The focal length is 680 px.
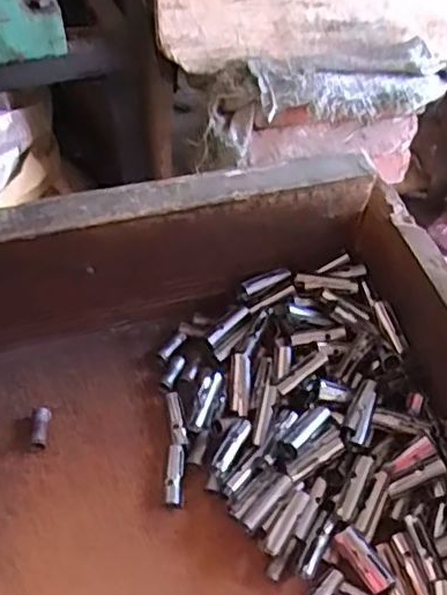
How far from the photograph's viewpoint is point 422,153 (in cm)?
115.4

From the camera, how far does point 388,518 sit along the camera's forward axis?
376 mm

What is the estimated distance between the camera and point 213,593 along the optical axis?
36.2 centimetres

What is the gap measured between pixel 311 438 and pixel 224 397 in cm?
6.8

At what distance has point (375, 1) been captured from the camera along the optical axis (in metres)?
0.806

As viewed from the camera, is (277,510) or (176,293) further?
(176,293)

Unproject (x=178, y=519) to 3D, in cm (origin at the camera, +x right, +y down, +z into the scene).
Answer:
(-2.6, 12.8, 38.6)

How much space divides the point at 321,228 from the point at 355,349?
0.277 feet

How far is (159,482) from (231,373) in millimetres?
81

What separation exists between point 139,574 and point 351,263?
246mm

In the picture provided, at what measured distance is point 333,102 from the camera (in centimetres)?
82.2

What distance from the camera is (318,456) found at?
1.246 ft

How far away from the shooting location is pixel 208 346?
1.446 feet

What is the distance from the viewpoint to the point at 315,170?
0.419m

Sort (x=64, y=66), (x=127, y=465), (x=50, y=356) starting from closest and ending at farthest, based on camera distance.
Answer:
(x=127, y=465)
(x=50, y=356)
(x=64, y=66)

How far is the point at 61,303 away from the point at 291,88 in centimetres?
47.0

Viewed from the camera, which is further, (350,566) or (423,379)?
(423,379)

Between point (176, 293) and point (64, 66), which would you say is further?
point (64, 66)

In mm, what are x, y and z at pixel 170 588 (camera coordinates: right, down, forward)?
(-29, 159, 363)

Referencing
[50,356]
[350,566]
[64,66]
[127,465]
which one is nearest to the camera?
[350,566]

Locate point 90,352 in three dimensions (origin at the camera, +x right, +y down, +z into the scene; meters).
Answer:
(-0.087, 0.036, 0.451)

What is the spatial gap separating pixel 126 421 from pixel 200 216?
134 mm

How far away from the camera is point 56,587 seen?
14.24 inches
